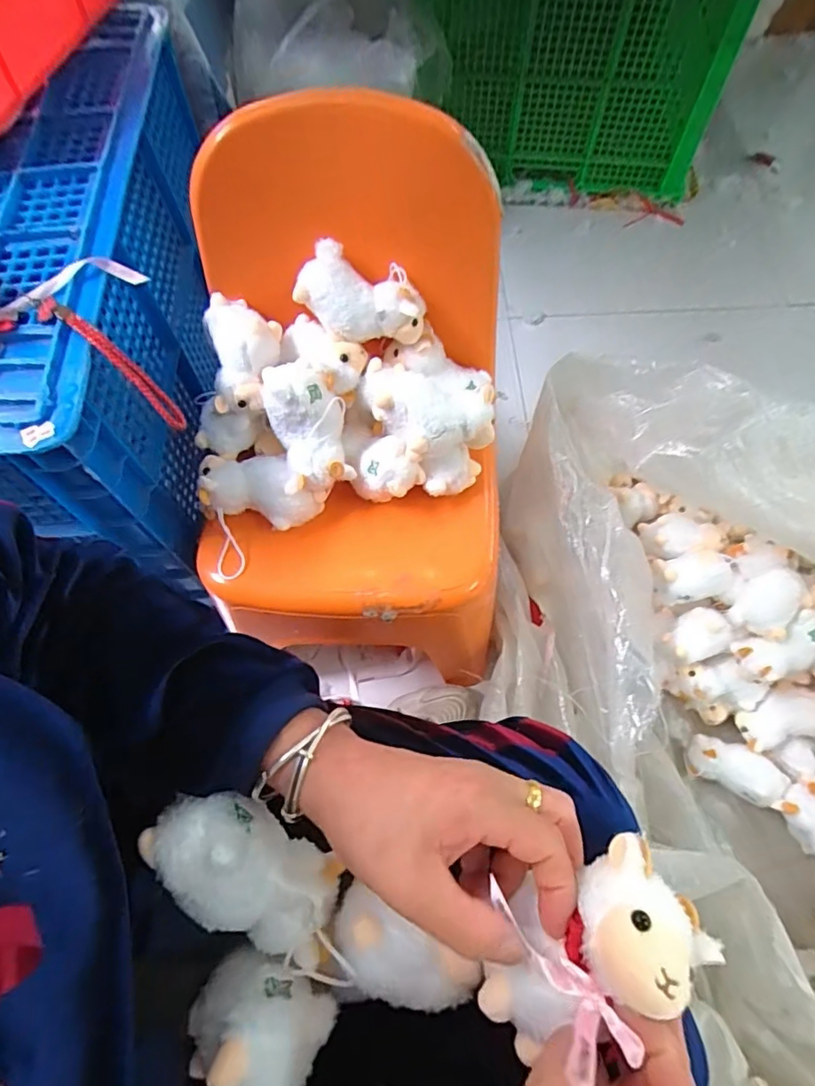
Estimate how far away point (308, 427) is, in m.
0.517
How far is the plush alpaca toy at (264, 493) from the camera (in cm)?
58.3
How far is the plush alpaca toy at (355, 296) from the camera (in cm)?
54.1
